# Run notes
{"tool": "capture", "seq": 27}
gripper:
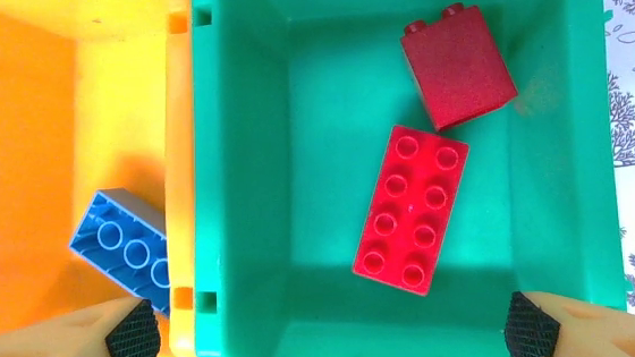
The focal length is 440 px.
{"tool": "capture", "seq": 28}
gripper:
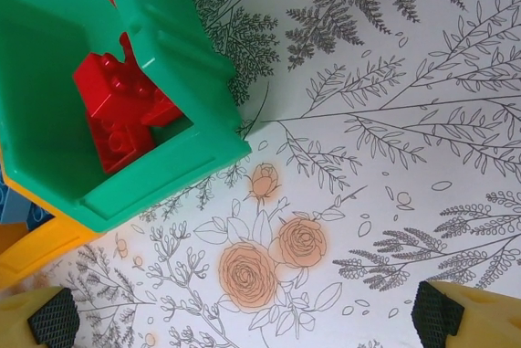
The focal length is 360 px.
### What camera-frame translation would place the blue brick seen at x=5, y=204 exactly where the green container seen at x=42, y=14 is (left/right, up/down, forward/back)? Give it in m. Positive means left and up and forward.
(-0.022, +0.137, +0.006)

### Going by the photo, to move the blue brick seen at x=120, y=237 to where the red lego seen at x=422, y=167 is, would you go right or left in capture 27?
right

